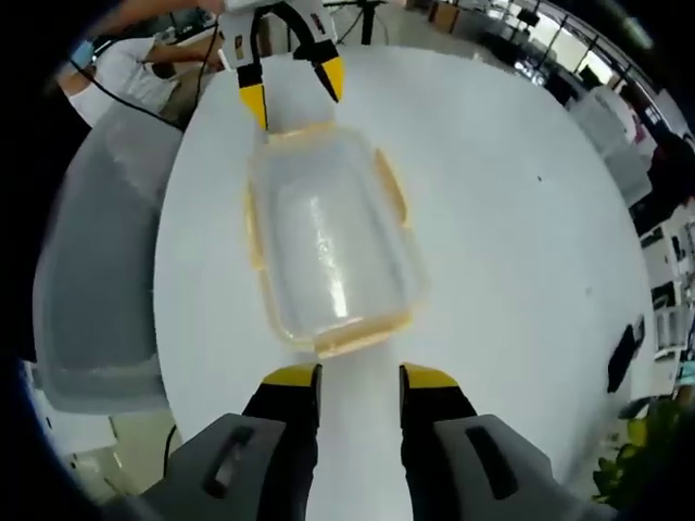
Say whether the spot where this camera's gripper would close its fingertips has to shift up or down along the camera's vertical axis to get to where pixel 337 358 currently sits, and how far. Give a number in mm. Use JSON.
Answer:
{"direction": "down", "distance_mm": 29}

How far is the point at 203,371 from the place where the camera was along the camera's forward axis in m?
0.177

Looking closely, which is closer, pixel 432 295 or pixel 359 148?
pixel 432 295

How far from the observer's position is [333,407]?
17.8 centimetres

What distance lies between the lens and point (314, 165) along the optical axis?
0.820 feet

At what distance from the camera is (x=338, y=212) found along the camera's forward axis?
9.16 inches

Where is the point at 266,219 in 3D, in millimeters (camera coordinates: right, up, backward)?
(-95, 47, -227)

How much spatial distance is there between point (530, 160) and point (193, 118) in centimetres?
62.2

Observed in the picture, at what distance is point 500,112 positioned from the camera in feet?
1.077

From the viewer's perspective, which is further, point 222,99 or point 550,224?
point 222,99

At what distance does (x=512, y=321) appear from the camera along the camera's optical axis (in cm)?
20.8

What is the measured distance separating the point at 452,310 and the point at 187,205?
0.335 metres

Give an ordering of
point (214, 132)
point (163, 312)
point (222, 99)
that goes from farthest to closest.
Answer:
1. point (222, 99)
2. point (214, 132)
3. point (163, 312)

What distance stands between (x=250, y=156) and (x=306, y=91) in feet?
0.547

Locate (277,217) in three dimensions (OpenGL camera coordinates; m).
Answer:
(-0.083, 0.049, -0.229)

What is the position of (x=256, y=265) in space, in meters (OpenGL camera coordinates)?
(-0.099, -0.001, -0.213)

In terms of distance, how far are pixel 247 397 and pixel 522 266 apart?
0.336 meters

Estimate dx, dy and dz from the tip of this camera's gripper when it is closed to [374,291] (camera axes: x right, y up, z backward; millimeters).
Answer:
(5, 30, -84)

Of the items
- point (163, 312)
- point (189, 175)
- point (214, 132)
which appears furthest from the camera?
point (214, 132)

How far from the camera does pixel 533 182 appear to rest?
0.893 feet

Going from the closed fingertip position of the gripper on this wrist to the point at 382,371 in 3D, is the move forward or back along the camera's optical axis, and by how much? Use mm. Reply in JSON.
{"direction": "forward", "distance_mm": 63}

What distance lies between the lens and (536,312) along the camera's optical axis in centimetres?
21.2

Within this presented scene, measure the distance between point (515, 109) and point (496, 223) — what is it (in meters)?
0.384

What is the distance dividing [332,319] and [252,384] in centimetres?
10.2

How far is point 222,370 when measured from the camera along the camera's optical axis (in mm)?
180

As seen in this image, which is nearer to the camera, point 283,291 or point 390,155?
point 283,291

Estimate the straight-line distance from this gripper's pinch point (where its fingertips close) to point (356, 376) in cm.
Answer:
7.6
